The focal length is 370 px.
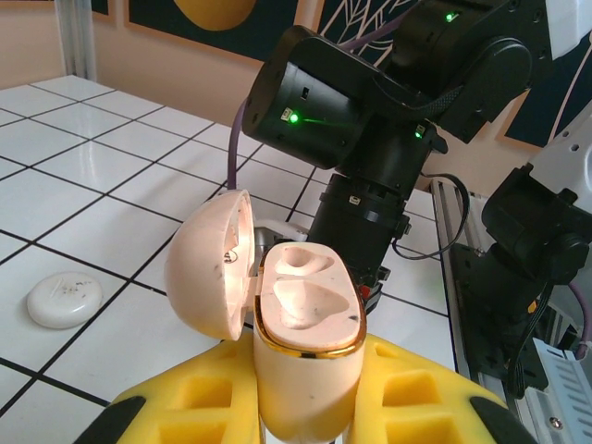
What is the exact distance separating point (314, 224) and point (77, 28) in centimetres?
70.3

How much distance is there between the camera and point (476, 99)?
19.8 cm

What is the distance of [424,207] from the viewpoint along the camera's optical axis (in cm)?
57.4

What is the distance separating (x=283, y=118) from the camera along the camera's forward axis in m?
0.201

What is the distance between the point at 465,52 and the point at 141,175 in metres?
0.393

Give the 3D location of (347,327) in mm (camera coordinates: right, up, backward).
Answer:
(9, -19, -65)

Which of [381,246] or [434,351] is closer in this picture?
[381,246]

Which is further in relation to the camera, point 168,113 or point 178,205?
point 168,113

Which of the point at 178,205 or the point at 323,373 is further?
the point at 178,205

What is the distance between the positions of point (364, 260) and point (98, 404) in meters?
0.196

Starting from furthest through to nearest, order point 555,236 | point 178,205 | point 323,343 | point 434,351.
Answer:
point 178,205 → point 434,351 → point 555,236 → point 323,343

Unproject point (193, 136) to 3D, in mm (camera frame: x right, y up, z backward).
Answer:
(-162, 141, -588)

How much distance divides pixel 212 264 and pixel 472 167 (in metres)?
0.674

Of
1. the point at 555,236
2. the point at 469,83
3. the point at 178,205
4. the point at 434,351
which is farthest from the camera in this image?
the point at 178,205

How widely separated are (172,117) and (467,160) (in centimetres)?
52.3

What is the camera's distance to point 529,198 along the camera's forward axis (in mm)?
329

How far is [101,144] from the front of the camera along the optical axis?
1.642 feet

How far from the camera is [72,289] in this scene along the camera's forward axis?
27.6 centimetres

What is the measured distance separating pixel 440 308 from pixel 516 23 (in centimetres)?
28.1

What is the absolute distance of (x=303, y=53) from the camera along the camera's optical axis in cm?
19.1

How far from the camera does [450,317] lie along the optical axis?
0.382 metres

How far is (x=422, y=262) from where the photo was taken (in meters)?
0.450

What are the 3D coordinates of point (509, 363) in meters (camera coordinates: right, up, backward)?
(0.196, -0.128, -0.330)
